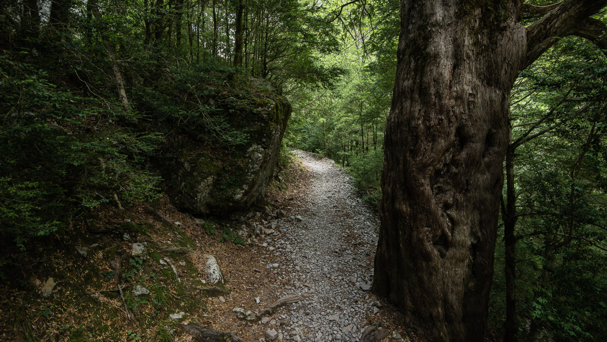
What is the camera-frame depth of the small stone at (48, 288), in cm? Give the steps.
Opposite edges: (52, 278), (42, 296)
Actual size parallel to the image plane ≈ 25.2 cm
Size in pixels = √((52 − 42)² + (296 − 278)²) = 21 px
Focal length ≈ 230 px
Distance from the camera = focal length × actual size ÷ size in pixels = 230 × 25.2 ÷ 21 = 276.0 cm
